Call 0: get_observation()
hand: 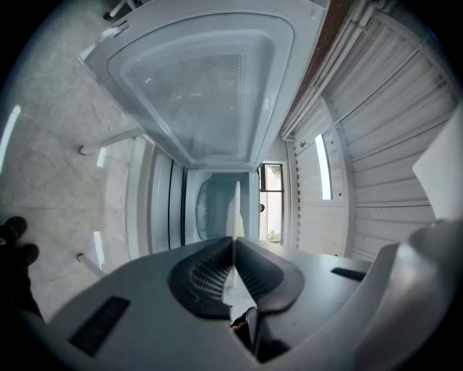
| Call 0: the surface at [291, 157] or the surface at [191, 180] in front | the surface at [191, 180] |
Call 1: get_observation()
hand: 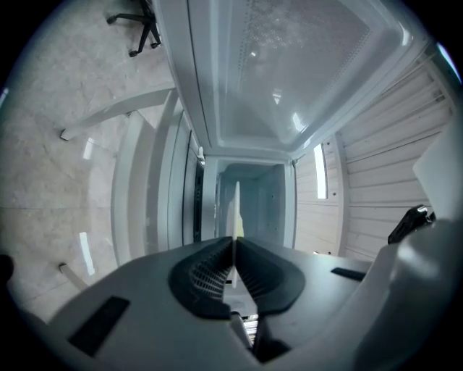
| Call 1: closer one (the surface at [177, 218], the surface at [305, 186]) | the surface at [177, 218] |
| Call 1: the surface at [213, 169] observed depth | 0.21 m |
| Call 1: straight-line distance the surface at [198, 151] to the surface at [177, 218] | 0.13 m |
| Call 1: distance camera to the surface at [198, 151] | 0.21 m |
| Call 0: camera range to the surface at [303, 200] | 2.29 m |
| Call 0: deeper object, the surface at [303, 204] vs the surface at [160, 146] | the surface at [303, 204] |
